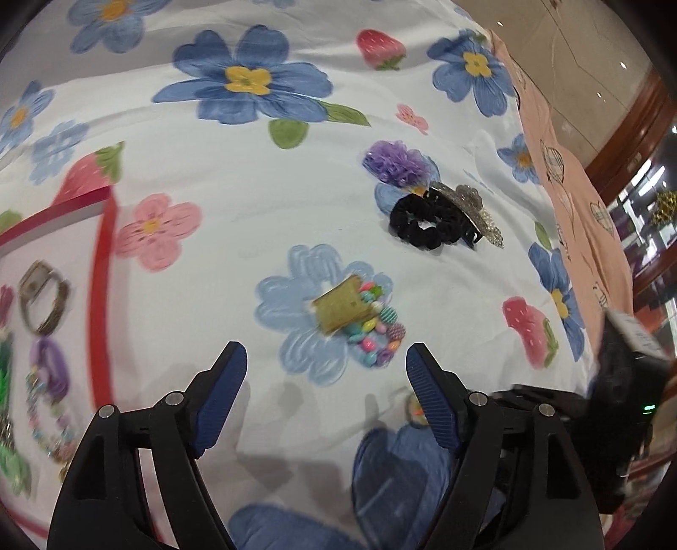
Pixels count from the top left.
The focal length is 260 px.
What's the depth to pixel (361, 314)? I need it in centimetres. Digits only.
17.9
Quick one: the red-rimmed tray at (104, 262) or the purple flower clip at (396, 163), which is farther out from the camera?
purple flower clip
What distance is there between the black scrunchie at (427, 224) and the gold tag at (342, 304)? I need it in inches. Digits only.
5.8
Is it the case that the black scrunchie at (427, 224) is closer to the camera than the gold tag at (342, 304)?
No
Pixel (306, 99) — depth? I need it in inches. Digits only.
13.2
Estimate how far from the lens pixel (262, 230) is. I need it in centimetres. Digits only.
21.0
